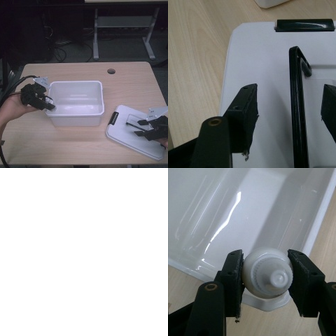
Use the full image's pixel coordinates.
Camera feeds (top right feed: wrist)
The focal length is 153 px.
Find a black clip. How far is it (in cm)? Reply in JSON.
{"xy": [304, 24], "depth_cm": 17.4}
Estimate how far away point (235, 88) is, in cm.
15.5
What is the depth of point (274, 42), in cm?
17.1
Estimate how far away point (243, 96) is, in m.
0.086
